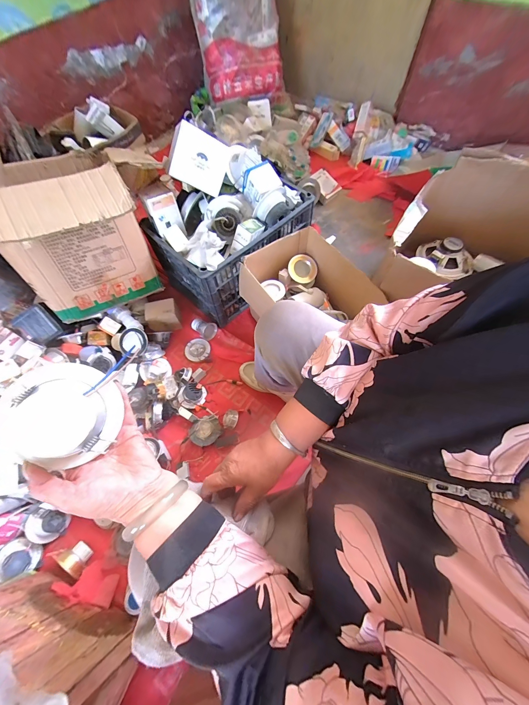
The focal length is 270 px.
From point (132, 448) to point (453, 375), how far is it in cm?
31.8

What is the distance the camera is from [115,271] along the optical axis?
821mm

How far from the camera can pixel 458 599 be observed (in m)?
0.153

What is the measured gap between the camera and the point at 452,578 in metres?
0.152

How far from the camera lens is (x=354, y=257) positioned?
3.918 ft

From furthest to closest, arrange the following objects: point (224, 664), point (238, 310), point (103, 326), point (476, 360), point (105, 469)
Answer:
point (238, 310) > point (103, 326) > point (105, 469) > point (224, 664) > point (476, 360)

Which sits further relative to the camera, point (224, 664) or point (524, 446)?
point (224, 664)

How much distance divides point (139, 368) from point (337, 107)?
1913 mm

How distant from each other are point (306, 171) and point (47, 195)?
1087 mm

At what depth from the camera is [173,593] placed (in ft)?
0.809

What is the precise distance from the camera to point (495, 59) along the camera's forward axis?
1101 mm

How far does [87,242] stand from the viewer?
29.24 inches

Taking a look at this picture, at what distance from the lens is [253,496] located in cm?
35.6

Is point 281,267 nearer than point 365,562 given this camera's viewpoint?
No

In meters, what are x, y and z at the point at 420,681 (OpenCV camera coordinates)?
(0.077, 0.161, 0.132)

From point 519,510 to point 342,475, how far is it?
15.3cm

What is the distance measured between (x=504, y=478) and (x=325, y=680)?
0.621 feet

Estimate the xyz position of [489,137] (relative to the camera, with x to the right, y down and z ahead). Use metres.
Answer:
(1.098, -1.049, 1.320)

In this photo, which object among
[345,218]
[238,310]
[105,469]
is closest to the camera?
[105,469]

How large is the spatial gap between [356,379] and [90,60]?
1.948 m

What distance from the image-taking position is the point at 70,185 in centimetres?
65.0

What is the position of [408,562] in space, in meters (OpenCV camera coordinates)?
(0.098, 0.143, 0.184)

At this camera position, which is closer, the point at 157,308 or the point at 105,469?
the point at 105,469
